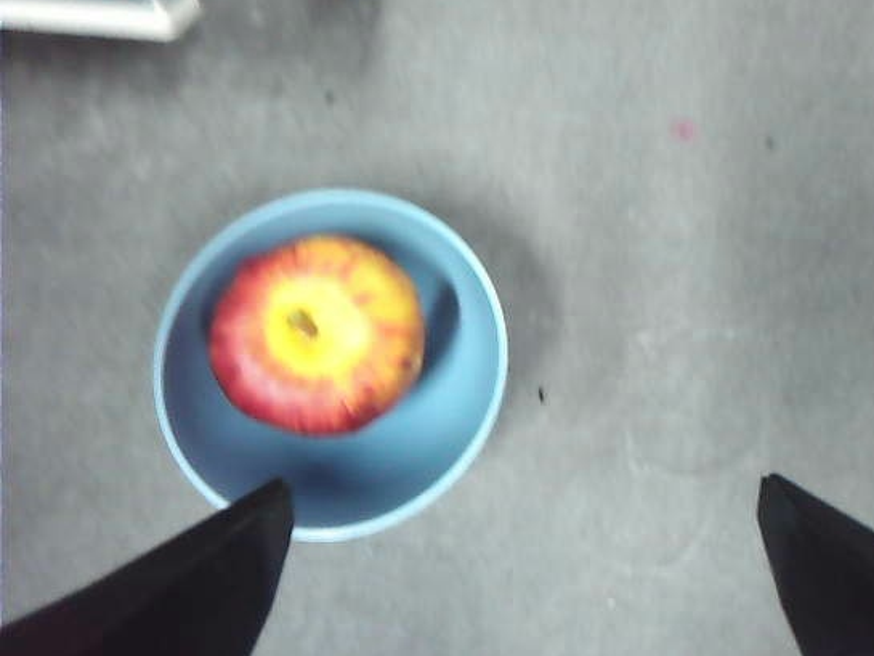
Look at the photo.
[INFO] side offset the bowl at (449, 425): left: 0.03 m
[INFO] fingertips to the bowl at (449, 425) along approach axis: 0.13 m
[INFO] the oven at (97, 0) distance from fingertips: 0.22 m
